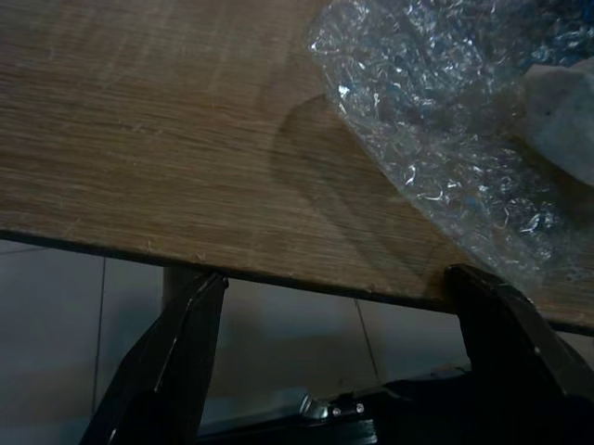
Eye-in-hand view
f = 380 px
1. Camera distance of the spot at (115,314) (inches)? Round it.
roughly 33 inches
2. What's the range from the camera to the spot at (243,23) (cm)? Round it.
roughly 17 centimetres
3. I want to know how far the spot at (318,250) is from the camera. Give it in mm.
roughly 115 millimetres
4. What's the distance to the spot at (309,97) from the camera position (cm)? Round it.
roughly 15 centimetres
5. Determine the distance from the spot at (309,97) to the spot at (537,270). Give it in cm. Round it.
roughly 10 centimetres
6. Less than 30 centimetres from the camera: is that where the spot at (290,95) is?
yes
